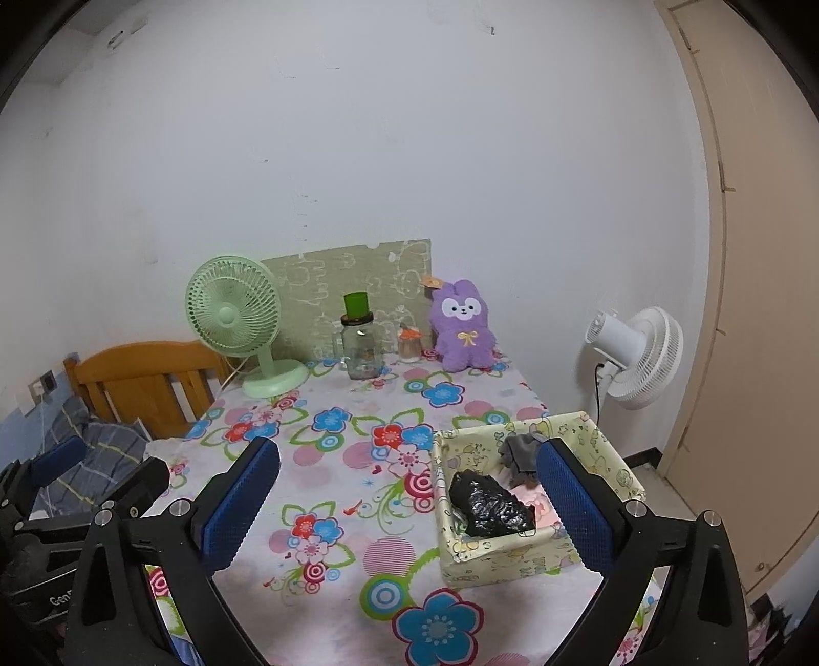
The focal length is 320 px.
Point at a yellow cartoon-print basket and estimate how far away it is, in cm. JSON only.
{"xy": [470, 563], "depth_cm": 21.0}
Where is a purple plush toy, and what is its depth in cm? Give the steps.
Position in the image: (459, 313)
Opposite edges: (436, 330), (487, 321)
Span in the image = √((487 − 436)² + (330 − 321)²) = 52 px
Physical span ≈ 11.9 cm
Distance = focal length × physical span ÷ span in the image = 320 × 11.9 ÷ 52 = 73.2 cm
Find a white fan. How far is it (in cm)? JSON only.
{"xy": [641, 348], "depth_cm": 64.5}
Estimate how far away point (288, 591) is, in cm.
24.8
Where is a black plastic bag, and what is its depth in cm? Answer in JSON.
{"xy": [493, 512], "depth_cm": 25.4}
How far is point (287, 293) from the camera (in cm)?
76.0
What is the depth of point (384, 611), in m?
0.231
